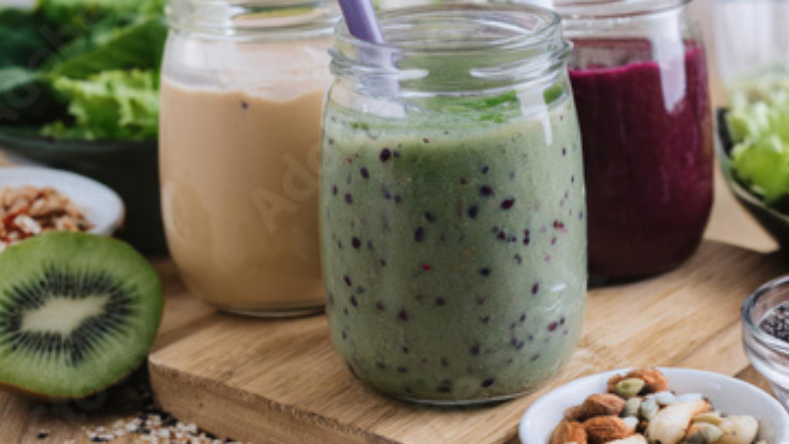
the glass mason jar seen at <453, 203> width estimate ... 0.079 metres
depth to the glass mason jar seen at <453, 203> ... 0.575 metres
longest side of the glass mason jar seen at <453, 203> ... 0.121 metres
